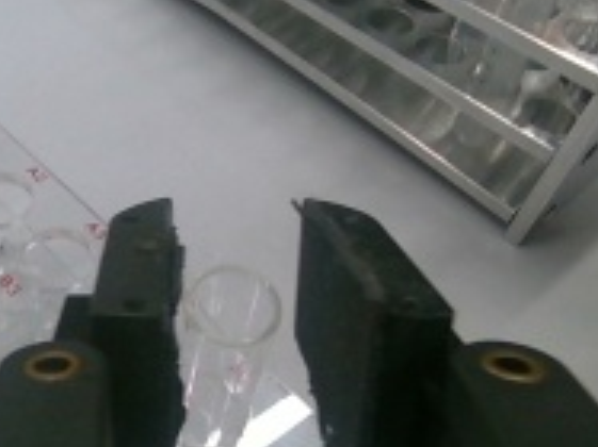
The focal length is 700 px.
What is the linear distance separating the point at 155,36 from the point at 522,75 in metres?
0.17

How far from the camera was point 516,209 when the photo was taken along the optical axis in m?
0.27

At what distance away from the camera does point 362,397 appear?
0.267 ft

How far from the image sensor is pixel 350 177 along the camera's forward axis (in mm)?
282

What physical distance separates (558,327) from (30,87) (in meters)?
0.23

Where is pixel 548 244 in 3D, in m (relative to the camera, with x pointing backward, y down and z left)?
(-0.276, 0.008, -0.089)

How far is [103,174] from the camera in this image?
26.2cm

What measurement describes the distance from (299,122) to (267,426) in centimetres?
19.4

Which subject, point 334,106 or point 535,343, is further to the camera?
point 334,106

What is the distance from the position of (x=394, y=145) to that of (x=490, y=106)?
0.180 feet

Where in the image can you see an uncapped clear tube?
(231, 324)

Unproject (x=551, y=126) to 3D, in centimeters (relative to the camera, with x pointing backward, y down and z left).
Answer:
(-24.3, -3.1, -7.9)

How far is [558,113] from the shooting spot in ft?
0.79

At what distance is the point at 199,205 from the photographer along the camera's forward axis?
25.9cm

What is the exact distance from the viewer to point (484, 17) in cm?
23.5

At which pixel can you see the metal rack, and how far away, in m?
[382,43], 0.269 m

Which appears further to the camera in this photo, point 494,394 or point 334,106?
point 334,106

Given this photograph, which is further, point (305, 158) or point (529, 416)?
point (305, 158)

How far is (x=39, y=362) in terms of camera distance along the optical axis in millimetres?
68
